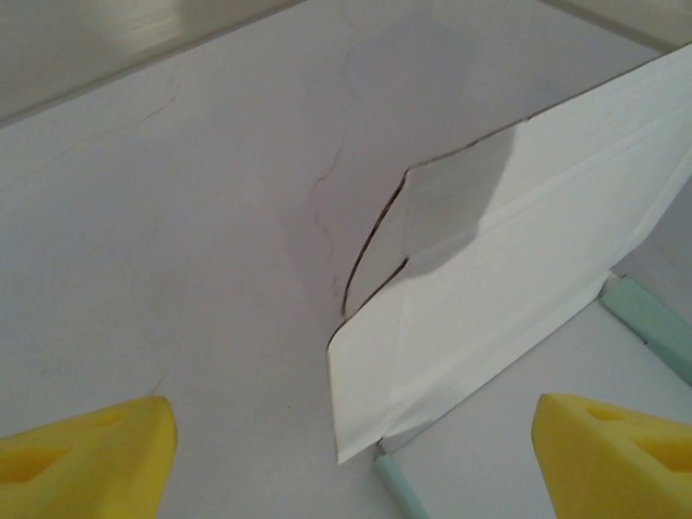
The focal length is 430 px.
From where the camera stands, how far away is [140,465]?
80 mm

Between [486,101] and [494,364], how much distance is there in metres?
0.29

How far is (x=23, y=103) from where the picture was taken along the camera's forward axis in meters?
0.39

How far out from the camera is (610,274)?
28.1 cm

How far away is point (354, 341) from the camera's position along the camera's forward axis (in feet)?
0.41

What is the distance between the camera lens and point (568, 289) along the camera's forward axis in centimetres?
24.0

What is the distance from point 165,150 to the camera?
0.36 meters

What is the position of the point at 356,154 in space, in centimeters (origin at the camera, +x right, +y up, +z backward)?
(0.8, 9.1, -36.8)

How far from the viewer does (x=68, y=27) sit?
1.249ft

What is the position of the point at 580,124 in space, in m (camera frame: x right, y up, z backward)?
(0.066, 0.038, -0.120)

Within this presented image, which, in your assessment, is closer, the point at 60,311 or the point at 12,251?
the point at 60,311

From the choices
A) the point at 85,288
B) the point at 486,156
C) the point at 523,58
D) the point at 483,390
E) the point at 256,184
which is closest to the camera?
the point at 486,156

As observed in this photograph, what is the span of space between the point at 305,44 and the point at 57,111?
252 mm

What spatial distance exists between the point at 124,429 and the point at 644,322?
306mm

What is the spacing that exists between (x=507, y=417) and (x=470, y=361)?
0.06m

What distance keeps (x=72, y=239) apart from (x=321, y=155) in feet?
0.66

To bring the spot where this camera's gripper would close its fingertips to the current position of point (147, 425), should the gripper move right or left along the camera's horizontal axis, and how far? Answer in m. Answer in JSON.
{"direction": "left", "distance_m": 0.041}

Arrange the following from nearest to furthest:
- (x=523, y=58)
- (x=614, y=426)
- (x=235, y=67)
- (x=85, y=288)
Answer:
(x=614, y=426), (x=85, y=288), (x=235, y=67), (x=523, y=58)

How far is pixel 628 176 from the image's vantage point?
17.9 cm

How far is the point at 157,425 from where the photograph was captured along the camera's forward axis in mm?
87

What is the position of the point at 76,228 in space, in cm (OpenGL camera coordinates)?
(-19.6, 2.2, -30.5)

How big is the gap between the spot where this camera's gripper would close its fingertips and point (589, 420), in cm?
4.6

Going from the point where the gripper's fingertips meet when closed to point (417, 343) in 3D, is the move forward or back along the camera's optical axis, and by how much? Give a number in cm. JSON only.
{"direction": "forward", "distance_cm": 6.4}

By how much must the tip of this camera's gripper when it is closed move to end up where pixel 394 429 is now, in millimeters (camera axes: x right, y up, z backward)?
(22, -51, -119)

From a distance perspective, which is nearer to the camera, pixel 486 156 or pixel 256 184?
pixel 486 156

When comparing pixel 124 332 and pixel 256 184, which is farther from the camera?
pixel 256 184
